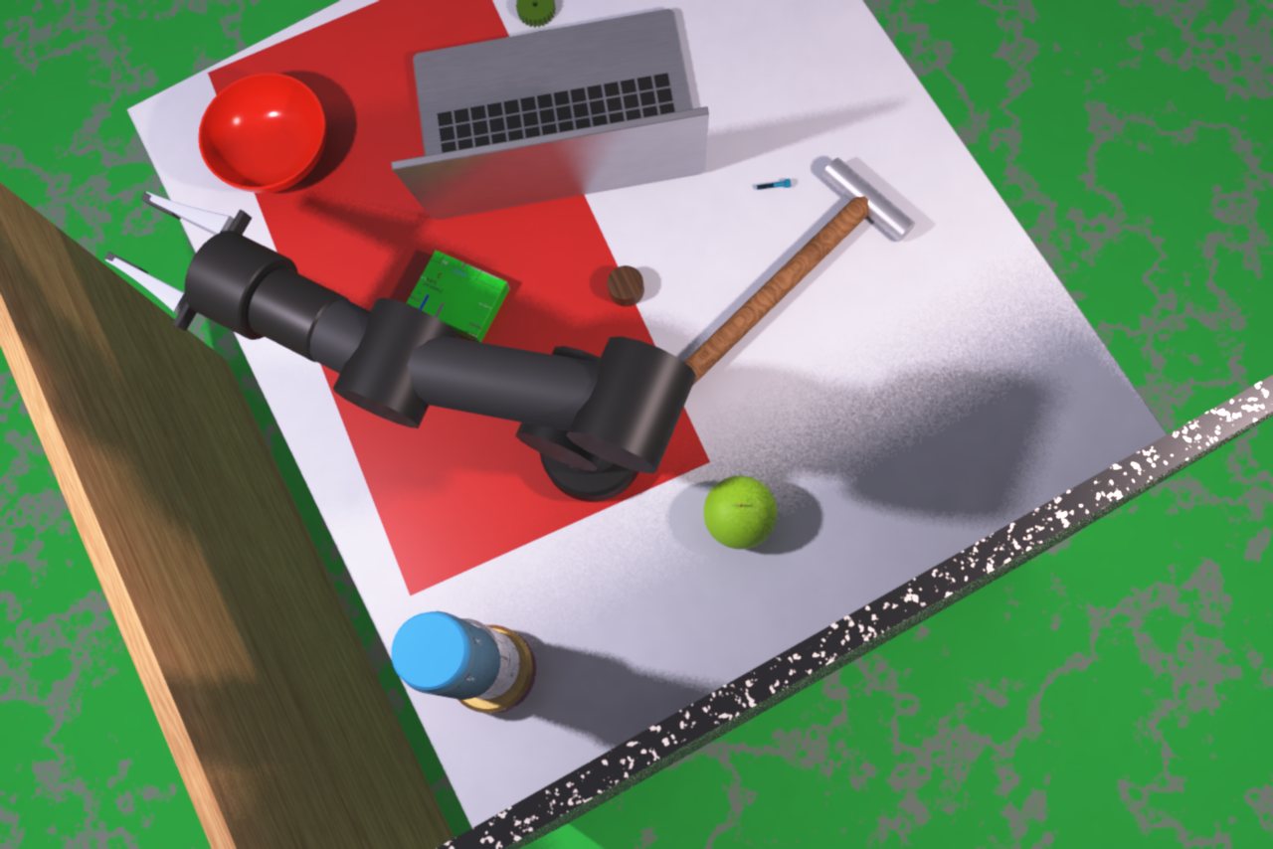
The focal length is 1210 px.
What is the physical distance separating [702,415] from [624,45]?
0.440 m

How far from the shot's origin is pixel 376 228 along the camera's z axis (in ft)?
4.418

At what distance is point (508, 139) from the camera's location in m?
1.351

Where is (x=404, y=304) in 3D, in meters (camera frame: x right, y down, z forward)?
(-0.197, -0.102, 1.028)

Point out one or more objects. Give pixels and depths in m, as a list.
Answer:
- cylinder (626, 285): 1.285 m
- bowl (263, 133): 1.382 m

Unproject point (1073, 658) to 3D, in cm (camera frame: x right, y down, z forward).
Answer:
(67.3, 36.1, 186.7)

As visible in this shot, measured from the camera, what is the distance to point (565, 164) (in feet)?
4.007

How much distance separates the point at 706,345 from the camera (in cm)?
126.1

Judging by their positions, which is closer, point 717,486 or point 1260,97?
point 717,486

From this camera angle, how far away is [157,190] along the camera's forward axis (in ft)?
7.141

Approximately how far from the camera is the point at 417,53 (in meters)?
1.388

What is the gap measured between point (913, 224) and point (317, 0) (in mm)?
1435

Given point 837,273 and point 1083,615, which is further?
point 1083,615

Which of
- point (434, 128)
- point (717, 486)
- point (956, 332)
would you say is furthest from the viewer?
point (434, 128)

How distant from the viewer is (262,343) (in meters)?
1.320

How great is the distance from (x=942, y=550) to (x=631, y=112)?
58.2cm

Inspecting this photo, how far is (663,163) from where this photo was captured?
1.274m

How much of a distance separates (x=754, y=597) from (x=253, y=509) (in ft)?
2.787
